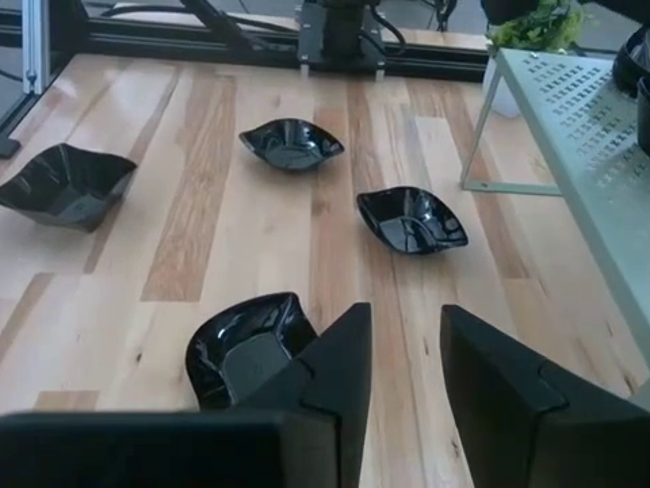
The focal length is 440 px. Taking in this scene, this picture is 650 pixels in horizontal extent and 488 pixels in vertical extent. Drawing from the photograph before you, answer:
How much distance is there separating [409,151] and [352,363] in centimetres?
48.3

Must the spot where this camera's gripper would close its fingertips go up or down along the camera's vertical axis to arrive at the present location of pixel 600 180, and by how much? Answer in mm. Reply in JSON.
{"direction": "up", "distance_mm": 58}

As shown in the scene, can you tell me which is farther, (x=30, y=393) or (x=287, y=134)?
(x=287, y=134)

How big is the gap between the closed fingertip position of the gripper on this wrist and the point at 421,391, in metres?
0.235

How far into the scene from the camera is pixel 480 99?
62.9 centimetres

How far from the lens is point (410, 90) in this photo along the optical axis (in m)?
0.633

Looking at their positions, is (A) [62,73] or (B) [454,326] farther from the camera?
(A) [62,73]

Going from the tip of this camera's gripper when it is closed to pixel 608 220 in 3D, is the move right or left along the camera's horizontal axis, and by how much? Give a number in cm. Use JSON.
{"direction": "right", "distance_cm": 13.6}

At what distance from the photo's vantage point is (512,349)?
7.7cm

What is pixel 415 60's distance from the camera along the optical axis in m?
0.660

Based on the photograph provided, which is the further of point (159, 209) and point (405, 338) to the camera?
point (159, 209)

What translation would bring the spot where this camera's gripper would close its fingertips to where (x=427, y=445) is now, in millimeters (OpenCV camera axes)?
(49, 117, 184)

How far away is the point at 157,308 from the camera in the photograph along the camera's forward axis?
35.7 centimetres

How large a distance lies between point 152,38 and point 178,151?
10.22 inches

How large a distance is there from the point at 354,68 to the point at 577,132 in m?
0.407

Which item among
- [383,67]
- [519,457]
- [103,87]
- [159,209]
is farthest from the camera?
[383,67]

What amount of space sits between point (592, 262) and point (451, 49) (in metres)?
0.430

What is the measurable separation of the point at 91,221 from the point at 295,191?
19.0 centimetres

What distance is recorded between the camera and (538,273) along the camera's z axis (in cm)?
40.4

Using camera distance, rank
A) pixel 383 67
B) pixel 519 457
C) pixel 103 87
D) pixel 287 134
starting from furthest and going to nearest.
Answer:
pixel 383 67 → pixel 103 87 → pixel 287 134 → pixel 519 457

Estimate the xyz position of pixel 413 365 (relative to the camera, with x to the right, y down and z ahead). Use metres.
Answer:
(0.068, 0.093, 0.332)

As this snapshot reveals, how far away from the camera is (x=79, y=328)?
0.342 meters

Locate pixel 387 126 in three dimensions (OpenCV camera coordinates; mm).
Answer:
(82, -150, 560)

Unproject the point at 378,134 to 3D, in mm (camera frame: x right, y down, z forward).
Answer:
(68, -136, 546)

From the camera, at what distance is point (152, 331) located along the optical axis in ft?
1.127

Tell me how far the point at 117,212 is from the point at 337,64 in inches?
14.58

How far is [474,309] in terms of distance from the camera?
372mm
